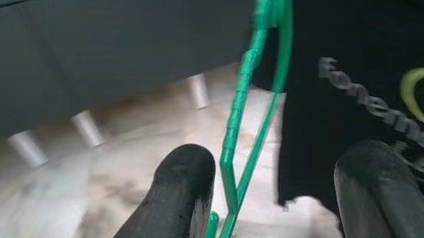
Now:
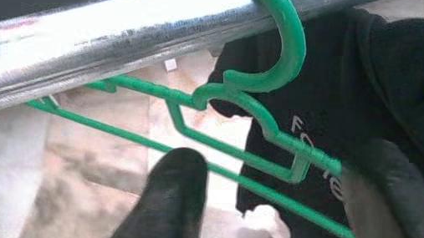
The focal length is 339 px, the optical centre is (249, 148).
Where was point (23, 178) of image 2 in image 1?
[70, 206]
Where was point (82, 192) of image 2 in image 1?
[123, 215]
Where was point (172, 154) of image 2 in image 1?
on the gripper
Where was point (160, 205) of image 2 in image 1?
on the gripper
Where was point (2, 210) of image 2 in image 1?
[50, 235]
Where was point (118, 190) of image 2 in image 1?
hidden
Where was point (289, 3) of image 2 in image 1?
out of view
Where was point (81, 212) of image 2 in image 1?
hidden
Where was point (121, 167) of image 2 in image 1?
hidden
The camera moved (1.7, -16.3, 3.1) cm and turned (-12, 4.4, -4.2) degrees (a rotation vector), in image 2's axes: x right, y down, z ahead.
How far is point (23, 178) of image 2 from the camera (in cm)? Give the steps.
In image 1: (70, 206)
Lens distortion: small
With the camera's turn undone = (70, 206) rotated by (12, -4.4, 4.2) degrees = (36, 121)
Shift in y = 121 − 178 = -57 px
Pixels from centre = 121 − 148 = -27 px
Depth = (focal length × move down − pixels from centre × move ahead) / shift = (339 × (-16.3) − (-27) × 3.1) / (-57) = (-5525.7 − (-83.7)) / (-57) = -5442 / (-57) = 95.5 cm
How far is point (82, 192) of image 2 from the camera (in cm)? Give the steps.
In image 1: (123, 215)
Lens distortion: small
With the camera's turn undone = (123, 215) rotated by (12, -4.4, 4.2) degrees = (93, 134)
Shift in y = 134 − 192 = -58 px
Pixels from centre = 134 − 148 = -14 px
Depth = (focal length × move down − pixels from centre × move ahead) / shift = (339 × (-16.3) − (-14) × 3.1) / (-58) = (-5525.7 − (-43.4)) / (-58) = -5482.3 / (-58) = 94.5 cm
